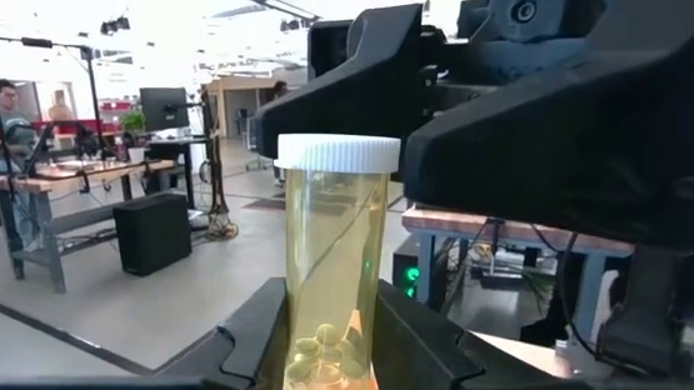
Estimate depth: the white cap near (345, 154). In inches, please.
roughly 3.1 in
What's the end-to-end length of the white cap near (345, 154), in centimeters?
roughly 2.5 cm
